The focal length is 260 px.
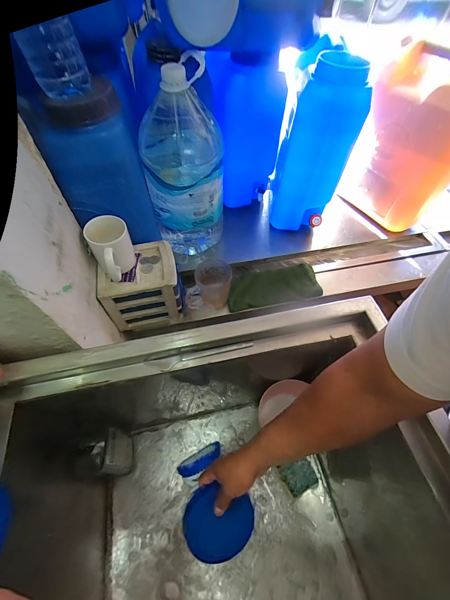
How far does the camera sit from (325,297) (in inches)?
29.81

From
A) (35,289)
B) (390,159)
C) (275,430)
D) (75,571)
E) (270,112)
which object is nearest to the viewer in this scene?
(35,289)

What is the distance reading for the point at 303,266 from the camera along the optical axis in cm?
78.8

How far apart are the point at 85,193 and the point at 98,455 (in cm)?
51.9

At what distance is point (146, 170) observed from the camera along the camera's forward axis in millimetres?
591

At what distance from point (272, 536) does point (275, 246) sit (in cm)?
79.6

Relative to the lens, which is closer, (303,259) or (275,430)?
(275,430)

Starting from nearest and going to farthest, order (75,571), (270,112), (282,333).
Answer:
(282,333), (75,571), (270,112)

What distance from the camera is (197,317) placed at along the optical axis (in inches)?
28.11

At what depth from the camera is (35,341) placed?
388 mm

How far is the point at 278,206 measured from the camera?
0.825m

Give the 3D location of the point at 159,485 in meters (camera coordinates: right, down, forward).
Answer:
(-0.161, 0.455, 0.648)

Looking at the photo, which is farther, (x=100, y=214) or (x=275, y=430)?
(x=100, y=214)

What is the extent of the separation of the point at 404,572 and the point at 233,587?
0.372 metres

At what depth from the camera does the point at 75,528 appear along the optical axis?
1.910 feet

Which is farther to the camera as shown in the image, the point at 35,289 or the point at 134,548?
the point at 134,548

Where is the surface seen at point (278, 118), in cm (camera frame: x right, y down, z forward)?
(14.5, -49.3, 71.8)

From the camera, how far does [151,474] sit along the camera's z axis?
660 mm

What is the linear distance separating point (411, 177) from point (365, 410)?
2.597ft

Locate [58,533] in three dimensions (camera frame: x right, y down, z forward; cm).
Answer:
(-35.4, 49.7, 56.4)

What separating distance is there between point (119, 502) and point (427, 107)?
123.1 centimetres

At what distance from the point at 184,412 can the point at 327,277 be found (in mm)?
574

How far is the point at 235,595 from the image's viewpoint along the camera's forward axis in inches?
21.61
